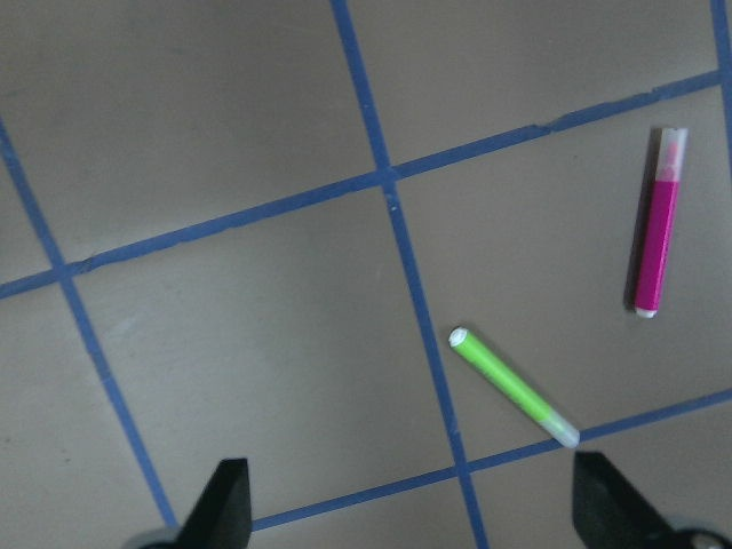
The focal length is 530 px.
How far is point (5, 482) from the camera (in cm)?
41.7
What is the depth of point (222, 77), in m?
0.347
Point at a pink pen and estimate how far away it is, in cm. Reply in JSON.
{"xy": [659, 228], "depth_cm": 37.0}
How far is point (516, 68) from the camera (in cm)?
35.1
